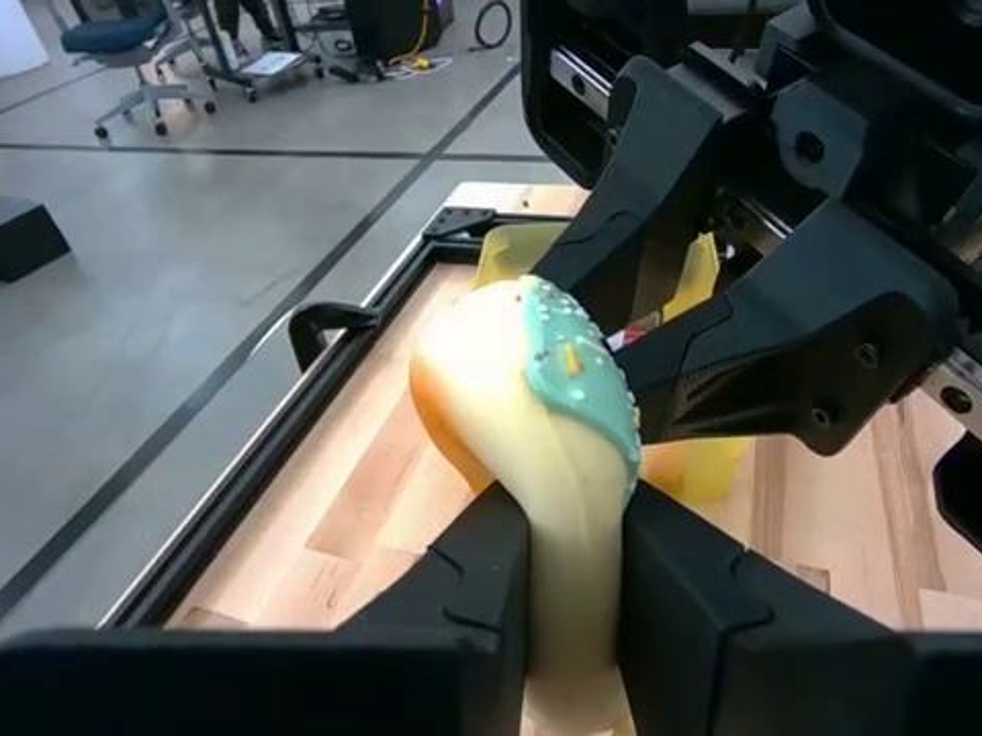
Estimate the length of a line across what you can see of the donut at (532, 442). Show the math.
Physical size ~ 5.3 cm
Opposite edges: (485, 288), (615, 647)
Size in pixels = sqrt((615 - 485)**2 + (647 - 288)**2) = 382 px
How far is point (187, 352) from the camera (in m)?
2.127
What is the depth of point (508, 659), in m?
0.061
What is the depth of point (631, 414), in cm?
9.2
